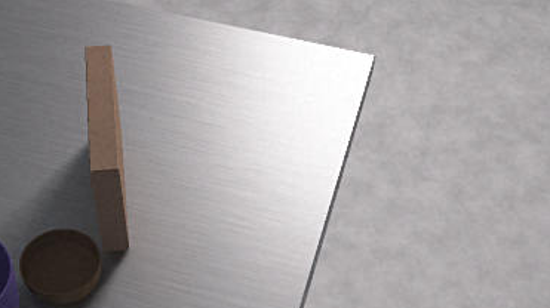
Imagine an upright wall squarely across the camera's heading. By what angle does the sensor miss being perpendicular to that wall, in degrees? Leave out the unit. 41
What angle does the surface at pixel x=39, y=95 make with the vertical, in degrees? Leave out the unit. 90
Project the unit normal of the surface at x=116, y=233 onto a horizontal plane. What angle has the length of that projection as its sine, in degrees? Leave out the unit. 90
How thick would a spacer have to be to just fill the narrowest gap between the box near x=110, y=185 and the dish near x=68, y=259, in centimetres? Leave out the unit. 0.6
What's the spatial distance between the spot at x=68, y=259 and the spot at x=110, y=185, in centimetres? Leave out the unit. 10.8
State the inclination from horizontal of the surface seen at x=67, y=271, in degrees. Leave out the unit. 0
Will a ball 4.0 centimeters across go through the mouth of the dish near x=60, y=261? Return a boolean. True
